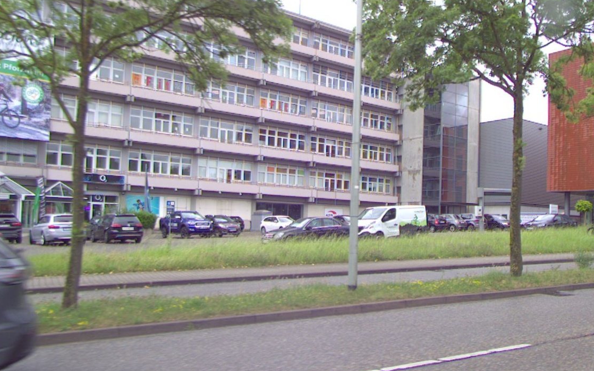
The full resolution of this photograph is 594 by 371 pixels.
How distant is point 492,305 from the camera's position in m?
9.00

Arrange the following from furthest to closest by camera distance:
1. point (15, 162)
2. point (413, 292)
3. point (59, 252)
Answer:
point (15, 162) > point (413, 292) > point (59, 252)

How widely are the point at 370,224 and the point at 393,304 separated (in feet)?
55.3

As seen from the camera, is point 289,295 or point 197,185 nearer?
point 289,295

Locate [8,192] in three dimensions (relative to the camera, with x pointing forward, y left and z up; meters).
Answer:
(42.00, 22.54, -0.54)

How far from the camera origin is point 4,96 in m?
46.7

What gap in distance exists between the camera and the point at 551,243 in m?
24.5

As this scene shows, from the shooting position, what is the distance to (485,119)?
7202cm

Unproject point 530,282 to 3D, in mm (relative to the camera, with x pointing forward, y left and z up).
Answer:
(11514, -5271, -2091)

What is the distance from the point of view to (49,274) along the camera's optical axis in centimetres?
449

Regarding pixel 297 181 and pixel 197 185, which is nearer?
pixel 197 185

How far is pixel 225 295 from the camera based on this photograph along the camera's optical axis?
9459 mm

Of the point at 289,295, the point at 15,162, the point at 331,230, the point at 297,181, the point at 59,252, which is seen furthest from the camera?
the point at 297,181

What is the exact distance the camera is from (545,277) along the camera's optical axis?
12.0 m

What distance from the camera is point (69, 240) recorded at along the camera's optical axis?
4.73m

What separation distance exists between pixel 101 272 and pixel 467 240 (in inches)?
803

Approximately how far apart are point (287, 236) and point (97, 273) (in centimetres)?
1492

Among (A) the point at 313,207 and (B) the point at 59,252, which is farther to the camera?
(A) the point at 313,207

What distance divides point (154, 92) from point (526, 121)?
4862cm

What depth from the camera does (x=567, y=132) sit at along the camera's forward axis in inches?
1989

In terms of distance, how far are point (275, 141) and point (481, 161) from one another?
29.8 metres

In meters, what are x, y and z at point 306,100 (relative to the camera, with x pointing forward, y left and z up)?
(66.65, -1.24, 10.37)

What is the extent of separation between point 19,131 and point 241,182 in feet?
73.1
